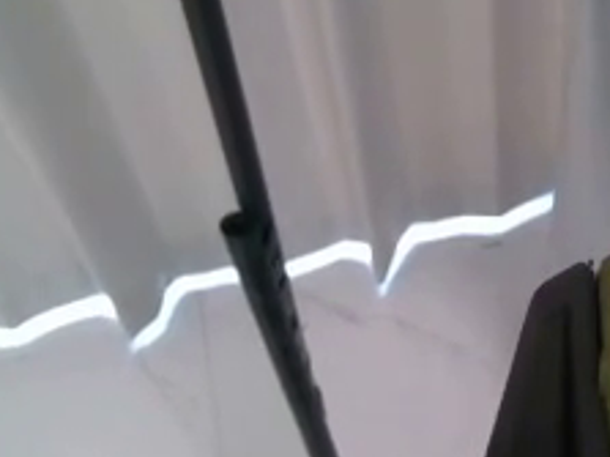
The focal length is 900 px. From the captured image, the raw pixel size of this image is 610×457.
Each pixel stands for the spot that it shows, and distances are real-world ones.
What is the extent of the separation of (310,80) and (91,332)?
0.56 m

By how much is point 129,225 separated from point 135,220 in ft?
0.04

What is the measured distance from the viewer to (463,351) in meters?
1.41

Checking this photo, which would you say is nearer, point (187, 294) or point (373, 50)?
point (373, 50)

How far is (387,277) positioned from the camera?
5.058ft

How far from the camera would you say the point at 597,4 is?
2.208ft

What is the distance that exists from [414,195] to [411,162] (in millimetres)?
74

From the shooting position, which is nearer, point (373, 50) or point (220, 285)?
point (373, 50)

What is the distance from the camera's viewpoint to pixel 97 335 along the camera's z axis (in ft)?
5.11

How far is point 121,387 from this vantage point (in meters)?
1.47

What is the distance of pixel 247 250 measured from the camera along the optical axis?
22.23 inches

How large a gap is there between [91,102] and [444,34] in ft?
1.62

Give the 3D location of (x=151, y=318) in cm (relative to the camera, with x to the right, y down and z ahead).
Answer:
(-23.9, 15.1, 154.8)

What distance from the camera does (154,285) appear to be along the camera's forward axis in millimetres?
1540

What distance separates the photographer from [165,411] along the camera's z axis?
1.43 meters

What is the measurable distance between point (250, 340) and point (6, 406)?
37.1 cm

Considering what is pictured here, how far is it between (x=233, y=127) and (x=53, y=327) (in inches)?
45.14

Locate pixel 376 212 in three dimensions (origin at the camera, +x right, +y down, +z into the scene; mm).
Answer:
(117, -25, 1461)

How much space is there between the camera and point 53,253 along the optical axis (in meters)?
1.47

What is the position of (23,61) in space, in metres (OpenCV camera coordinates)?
(-0.331, -0.200, 1.232)
